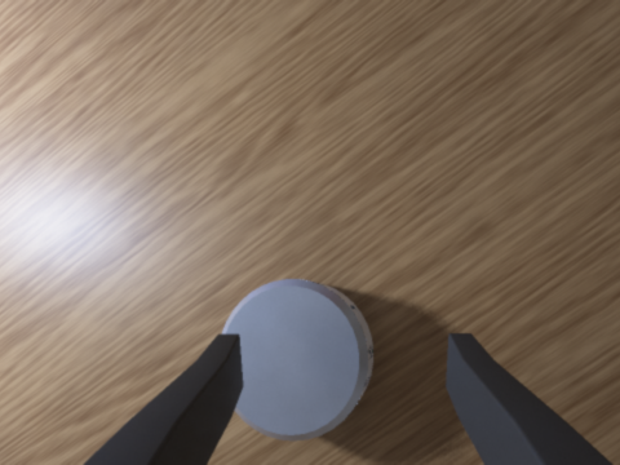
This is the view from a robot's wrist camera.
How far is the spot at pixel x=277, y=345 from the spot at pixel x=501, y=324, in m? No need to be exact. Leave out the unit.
0.13

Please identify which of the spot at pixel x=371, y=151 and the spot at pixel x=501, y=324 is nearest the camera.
spot at pixel x=501, y=324

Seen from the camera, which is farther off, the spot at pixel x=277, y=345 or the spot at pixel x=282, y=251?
spot at pixel x=282, y=251

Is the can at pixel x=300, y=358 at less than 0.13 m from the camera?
No

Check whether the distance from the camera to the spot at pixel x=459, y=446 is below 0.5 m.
Yes

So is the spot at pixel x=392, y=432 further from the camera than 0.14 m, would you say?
Yes

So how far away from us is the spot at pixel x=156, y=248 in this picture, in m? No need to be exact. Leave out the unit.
0.30

